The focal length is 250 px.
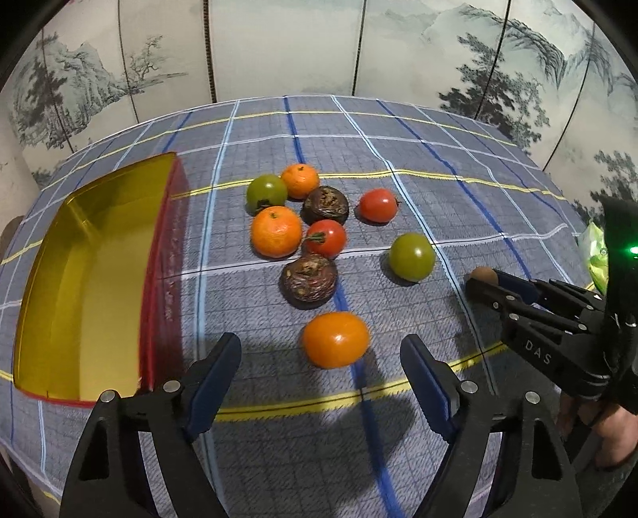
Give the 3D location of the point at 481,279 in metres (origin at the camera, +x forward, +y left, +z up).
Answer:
(0.168, -0.131, -0.008)

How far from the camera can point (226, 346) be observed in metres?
0.096

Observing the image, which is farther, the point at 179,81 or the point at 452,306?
the point at 179,81

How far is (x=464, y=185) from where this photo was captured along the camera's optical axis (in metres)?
0.272

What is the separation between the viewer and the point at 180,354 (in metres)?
0.137

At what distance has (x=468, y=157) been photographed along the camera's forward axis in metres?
0.331

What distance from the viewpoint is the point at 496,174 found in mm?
314

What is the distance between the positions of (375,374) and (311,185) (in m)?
0.166

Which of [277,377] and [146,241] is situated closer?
[277,377]

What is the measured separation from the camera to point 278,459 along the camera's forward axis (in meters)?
0.110

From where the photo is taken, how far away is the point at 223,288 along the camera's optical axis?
171mm

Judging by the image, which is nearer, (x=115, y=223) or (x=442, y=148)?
(x=115, y=223)

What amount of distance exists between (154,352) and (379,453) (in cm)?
14.1

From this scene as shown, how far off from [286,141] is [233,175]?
0.322 ft

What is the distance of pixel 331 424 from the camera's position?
124 mm

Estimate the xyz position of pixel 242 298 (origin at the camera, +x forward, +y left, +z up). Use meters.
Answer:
(0.168, 0.055, -0.021)

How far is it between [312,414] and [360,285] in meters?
0.097
